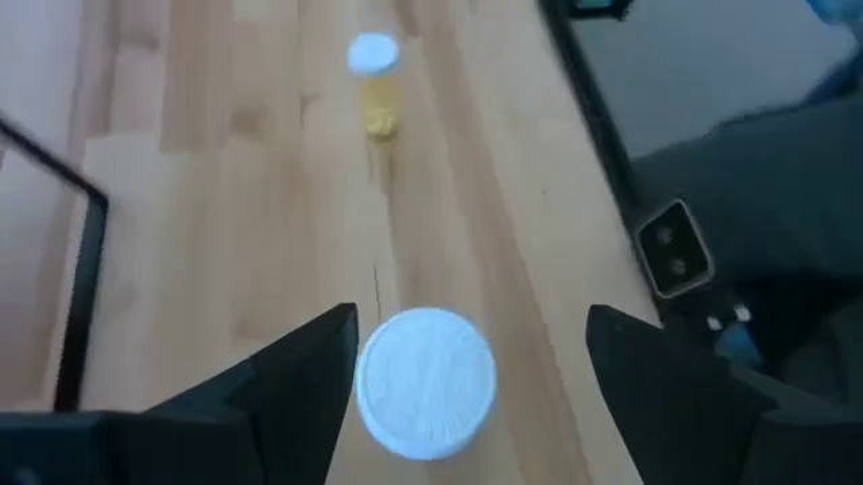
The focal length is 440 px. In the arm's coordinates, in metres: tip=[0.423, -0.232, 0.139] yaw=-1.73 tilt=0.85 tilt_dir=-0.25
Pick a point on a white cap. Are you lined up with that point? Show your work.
White cap: at (426, 379)
Where the gripper would land, going straight down: (460, 350)
Gap right in the picture ≈ -0.011 m
Gap up in the picture ≈ -0.009 m
Picture right, in the arm's axes = (cos(yaw), sin(yaw)) = (cos(-1.73), sin(-1.73)) = (-0.159, -0.987)
Picture up, in the arm's axes = (-sin(yaw), cos(yaw)) = (0.987, -0.159)
Move = gap right × picture right + gap up × picture up = -0.011 × (-0.159, -0.987) + (-0.009) × (0.987, -0.159) = (-0.007, 0.012) m
New position = tip + move = (0.423, -0.232) + (-0.007, 0.012) = (0.416, -0.220) m
Length of the move = √((-0.007)² + 0.012²) = 0.014 m
Lined up (within 0.02 m)? 0.014 < 0.02, so yes
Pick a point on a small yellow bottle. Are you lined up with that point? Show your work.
Small yellow bottle: at (372, 53)
Where the gripper would land, going straight down: (460, 350)
Gap right in the picture ≈ -0.038 m
Gap up in the picture ≈ 0.159 m
Picture right, in the arm's axes = (cos(yaw), sin(yaw)) = (cos(-1.73), sin(-1.73)) = (-0.159, -0.987)
Picture up, in the arm's axes = (-sin(yaw), cos(yaw)) = (0.987, -0.159)
Move = gap right × picture right + gap up × picture up = -0.038 × (-0.159, -0.987) + 0.159 × (0.987, -0.159) = (0.163, 0.012) m
New position = tip + move = (0.423, -0.232) + (0.163, 0.012) = (0.586, -0.220) m
Length of the move = √(0.163² + 0.012²) = 0.163 m
Lined up (within 0.02 m)? 0.163 ≥ 0.02, so no
